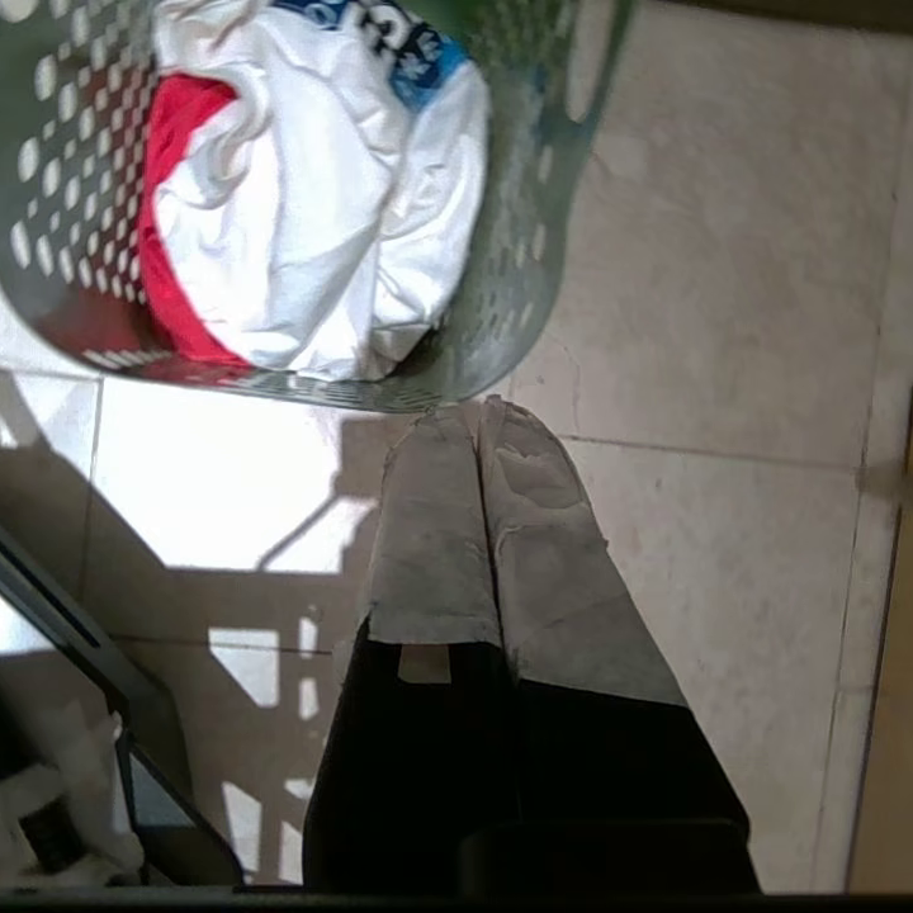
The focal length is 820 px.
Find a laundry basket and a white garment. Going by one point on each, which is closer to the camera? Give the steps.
Laundry basket: at (62, 48), depth ≈ 41.1 cm
White garment: at (321, 194), depth ≈ 52.7 cm
Compare the depths: 41.1 < 52.7
Closer to the camera: laundry basket
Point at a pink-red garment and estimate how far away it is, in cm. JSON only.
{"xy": [192, 97], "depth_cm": 55.4}
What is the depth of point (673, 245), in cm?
72.7
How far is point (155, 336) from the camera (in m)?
0.56
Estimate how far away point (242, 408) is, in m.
0.70
